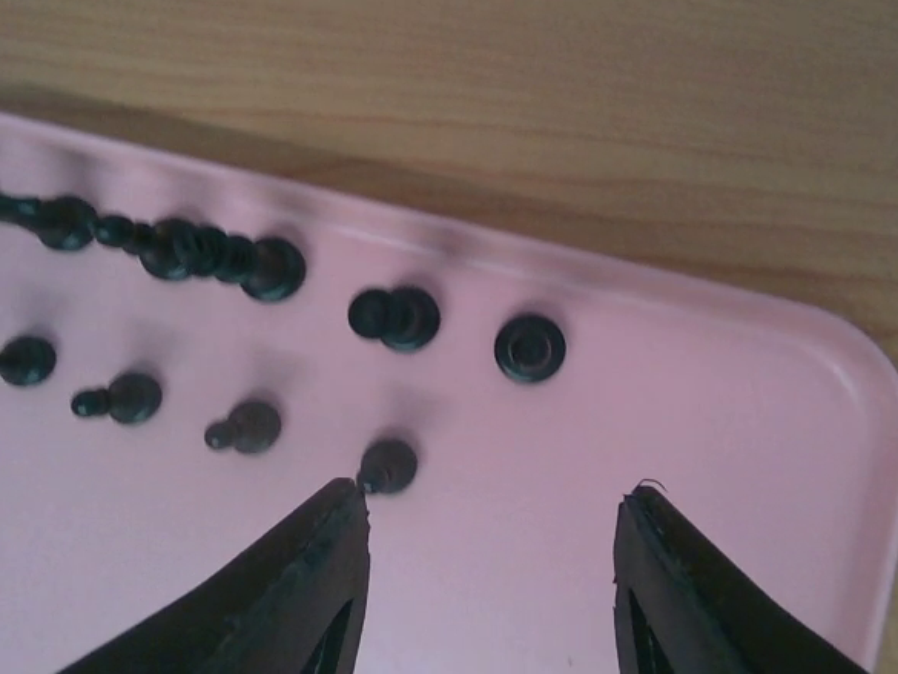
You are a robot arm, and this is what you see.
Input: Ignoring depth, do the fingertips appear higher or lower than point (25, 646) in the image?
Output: Higher.
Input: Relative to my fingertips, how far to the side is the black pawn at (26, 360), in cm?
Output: 13.8 centimeters left.
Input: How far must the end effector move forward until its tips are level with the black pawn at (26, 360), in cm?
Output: 7.6 centimeters.
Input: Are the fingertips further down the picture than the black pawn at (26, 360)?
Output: Yes.
